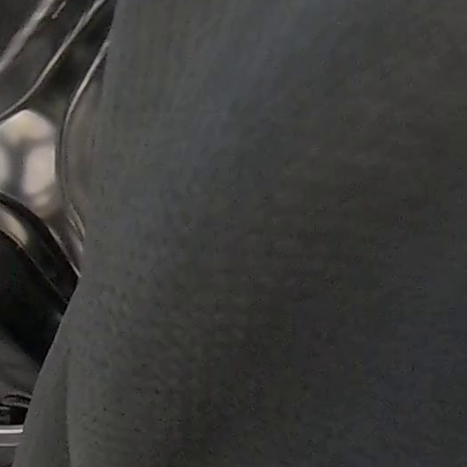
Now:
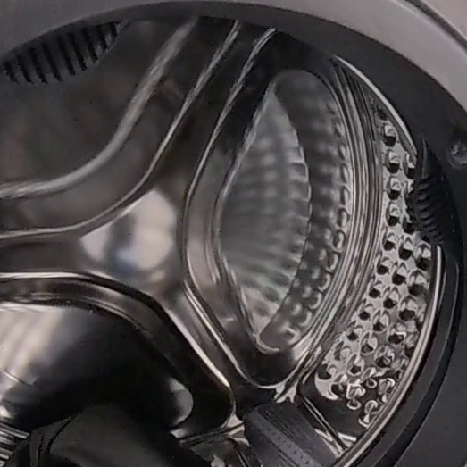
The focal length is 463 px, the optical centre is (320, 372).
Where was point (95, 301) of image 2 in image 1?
out of view
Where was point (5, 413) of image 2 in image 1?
out of view
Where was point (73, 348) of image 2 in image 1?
out of view
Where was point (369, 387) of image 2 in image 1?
hidden
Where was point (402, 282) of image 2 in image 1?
hidden
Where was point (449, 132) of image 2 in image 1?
out of view
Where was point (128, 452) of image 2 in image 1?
out of view
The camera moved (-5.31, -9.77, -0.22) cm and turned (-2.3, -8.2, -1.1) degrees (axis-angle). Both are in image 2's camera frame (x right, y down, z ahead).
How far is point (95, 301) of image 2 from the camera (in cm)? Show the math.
Match in image 1: out of view, so can't triangulate
Estimated depth ≈ 38.5 cm
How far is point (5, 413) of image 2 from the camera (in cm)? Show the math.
Match in image 1: out of view, so can't triangulate
Estimated depth ≈ 40.3 cm
